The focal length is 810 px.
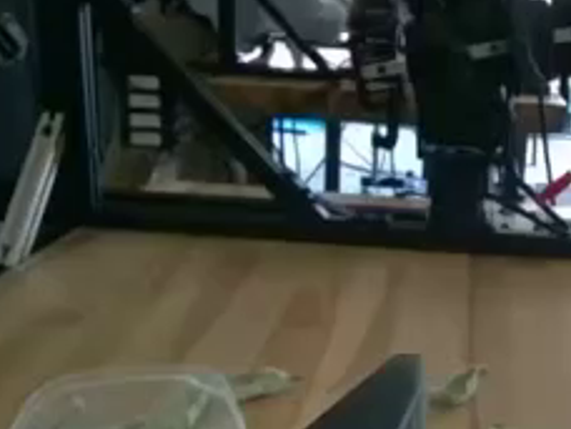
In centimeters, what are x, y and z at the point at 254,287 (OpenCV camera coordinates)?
(-2.2, 5.9, 67.5)

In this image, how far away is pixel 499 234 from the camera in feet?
2.44

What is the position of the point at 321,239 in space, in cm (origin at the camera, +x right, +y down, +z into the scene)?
(3.6, 2.3, 77.7)

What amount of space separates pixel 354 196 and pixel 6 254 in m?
0.31

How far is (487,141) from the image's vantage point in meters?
0.70

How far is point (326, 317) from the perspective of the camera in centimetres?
61.6

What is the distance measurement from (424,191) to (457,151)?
0.10 m

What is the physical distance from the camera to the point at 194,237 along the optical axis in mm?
803

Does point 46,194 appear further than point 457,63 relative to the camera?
Yes

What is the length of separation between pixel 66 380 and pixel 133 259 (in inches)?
8.90

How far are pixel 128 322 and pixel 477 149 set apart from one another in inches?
12.68

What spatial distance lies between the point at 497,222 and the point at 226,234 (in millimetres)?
256

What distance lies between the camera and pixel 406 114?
0.61 m

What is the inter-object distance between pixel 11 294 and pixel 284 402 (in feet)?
0.89

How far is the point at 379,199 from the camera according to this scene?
80.6 centimetres

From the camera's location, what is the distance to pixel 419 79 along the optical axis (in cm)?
58.6

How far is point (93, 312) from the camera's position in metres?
0.63

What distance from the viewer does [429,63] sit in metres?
0.58

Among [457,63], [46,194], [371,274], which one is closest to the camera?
[457,63]

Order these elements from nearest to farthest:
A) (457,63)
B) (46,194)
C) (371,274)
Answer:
(457,63), (371,274), (46,194)

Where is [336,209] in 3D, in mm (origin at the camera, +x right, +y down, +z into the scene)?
(51, -5, 787)
